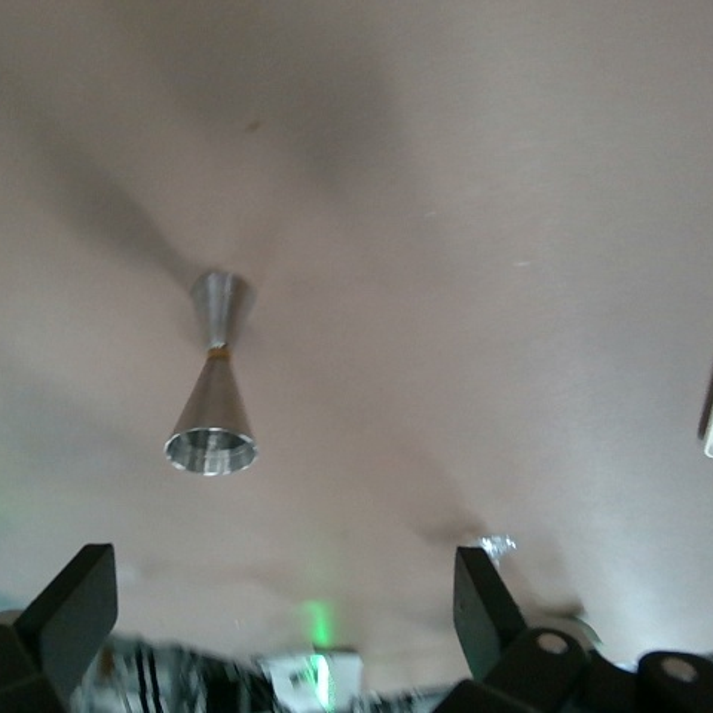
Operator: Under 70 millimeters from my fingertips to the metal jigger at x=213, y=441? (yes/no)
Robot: No.
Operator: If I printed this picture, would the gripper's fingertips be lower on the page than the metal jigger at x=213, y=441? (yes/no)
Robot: Yes.
